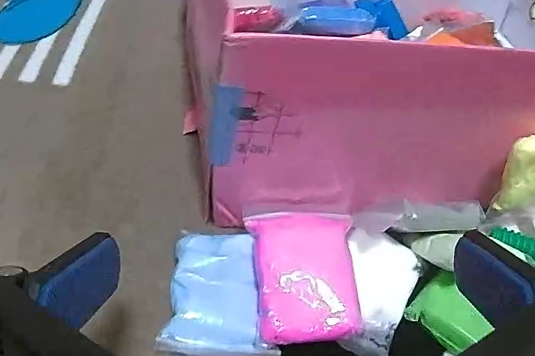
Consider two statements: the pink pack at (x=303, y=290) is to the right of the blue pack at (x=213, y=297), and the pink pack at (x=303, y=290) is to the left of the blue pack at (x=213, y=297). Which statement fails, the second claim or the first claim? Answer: the second claim
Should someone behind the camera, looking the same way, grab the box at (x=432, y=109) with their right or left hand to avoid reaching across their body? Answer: right
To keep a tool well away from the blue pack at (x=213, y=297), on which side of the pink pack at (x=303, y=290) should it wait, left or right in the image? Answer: right
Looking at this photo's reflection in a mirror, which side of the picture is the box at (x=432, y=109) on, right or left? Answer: left
